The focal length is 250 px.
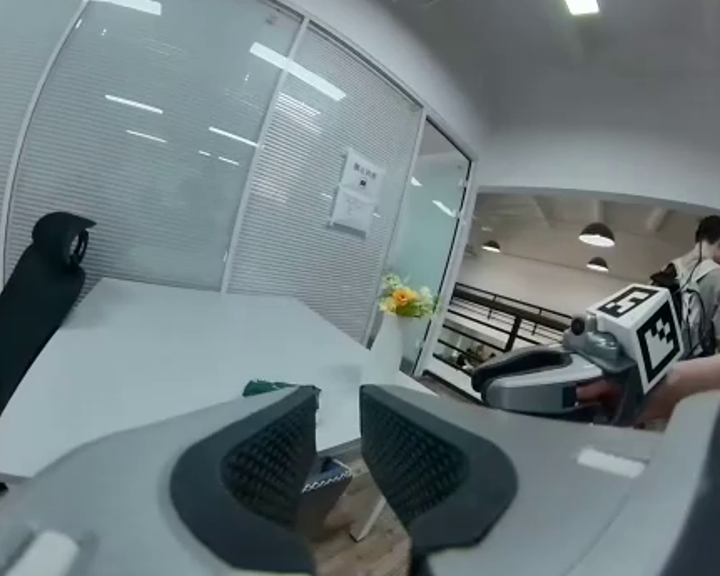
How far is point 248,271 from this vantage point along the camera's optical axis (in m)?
1.254

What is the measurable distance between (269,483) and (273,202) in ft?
4.426

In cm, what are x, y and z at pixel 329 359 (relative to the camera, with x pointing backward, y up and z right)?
(-82.9, -24.2, -9.8)

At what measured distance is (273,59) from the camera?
976mm

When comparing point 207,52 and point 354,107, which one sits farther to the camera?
point 354,107

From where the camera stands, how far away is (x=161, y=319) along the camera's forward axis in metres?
0.679

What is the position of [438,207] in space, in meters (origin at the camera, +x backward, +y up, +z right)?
(-2.270, 0.749, 0.753)

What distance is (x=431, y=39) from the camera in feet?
5.254

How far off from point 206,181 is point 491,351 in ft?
9.287

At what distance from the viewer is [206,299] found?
3.251 feet

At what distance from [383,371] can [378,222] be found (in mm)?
1297

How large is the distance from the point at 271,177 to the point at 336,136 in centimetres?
50.3

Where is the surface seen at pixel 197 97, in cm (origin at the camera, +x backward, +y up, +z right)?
(-83.3, 88.1, -74.2)

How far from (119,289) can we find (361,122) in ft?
5.326

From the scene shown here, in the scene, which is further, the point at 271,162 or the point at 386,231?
the point at 386,231

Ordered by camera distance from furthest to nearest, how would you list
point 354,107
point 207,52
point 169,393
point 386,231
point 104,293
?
1. point 386,231
2. point 354,107
3. point 207,52
4. point 104,293
5. point 169,393

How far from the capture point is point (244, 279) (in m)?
1.253

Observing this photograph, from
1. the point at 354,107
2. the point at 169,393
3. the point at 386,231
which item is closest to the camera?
the point at 169,393

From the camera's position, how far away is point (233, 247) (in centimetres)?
115.6

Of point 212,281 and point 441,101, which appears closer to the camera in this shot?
point 212,281

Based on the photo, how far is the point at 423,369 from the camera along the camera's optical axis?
8.941 feet

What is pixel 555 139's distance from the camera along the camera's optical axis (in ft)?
6.091

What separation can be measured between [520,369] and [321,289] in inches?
56.22
